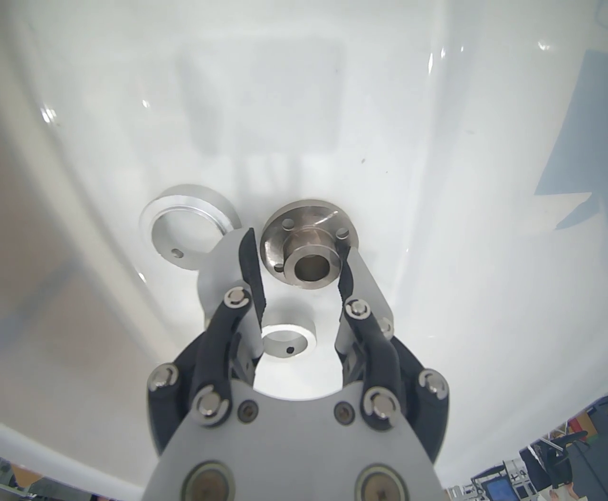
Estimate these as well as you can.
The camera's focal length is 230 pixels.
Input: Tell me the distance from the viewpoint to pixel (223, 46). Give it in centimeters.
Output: 8.3 centimeters
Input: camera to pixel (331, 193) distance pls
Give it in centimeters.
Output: 11.8 centimeters
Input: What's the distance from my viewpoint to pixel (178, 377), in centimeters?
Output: 7.2 centimeters
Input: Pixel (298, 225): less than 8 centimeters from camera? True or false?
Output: false
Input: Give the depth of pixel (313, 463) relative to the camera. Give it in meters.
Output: 0.049 meters
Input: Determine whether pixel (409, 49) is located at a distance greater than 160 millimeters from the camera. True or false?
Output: false
